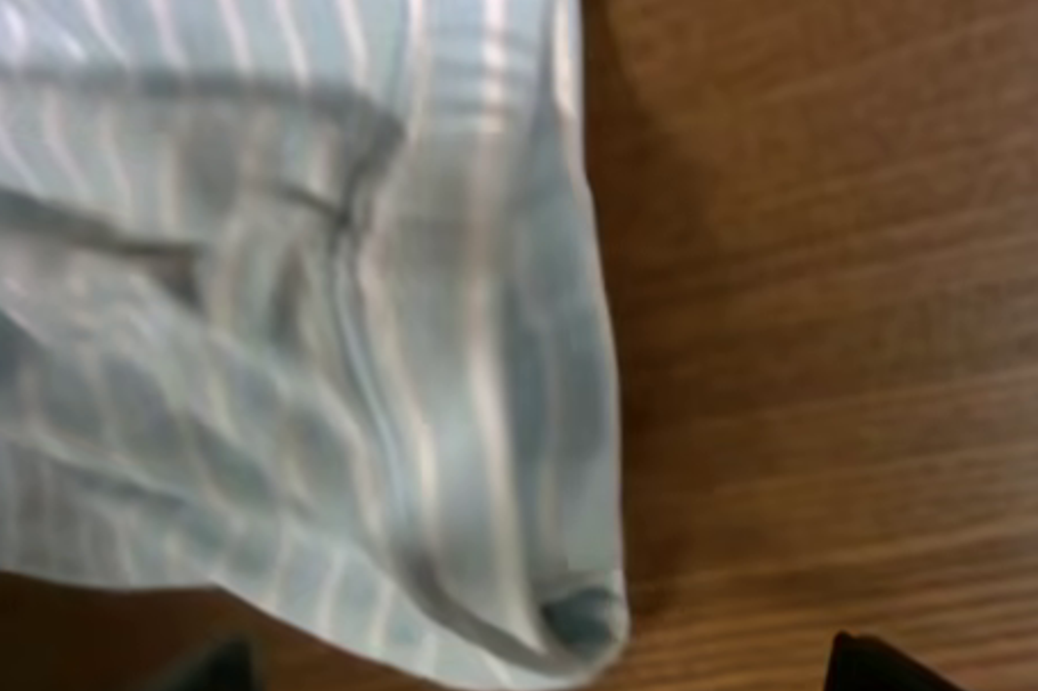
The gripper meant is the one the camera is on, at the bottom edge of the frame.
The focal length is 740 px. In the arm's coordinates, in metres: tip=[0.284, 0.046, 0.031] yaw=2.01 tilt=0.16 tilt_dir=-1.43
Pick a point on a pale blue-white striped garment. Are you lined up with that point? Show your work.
Pale blue-white striped garment: pixel (226, 352)
Where the gripper would land: (596, 506)
Gap right in the picture ≈ -0.068 m
Gap up in the picture ≈ 0.024 m
Picture right, in the arm's axes = (cos(yaw), sin(yaw)) = (cos(2.01), sin(2.01)) = (-0.425, 0.905)
Picture up, in the arm's axes = (-sin(yaw), cos(yaw)) = (-0.905, -0.425)
Move = gap right * picture right + gap up * picture up = -0.068 * (-0.425, 0.905) + 0.024 * (-0.905, -0.425) = (0.007, -0.072) m
New position = tip + move = (0.284, 0.046) + (0.007, -0.072) = (0.291, -0.026) m
Length of the move = sqrt(0.007^2 + (-0.072)^2) = 0.072 m
Lined up (within 0.02 m)? 0.072 >= 0.02, so no
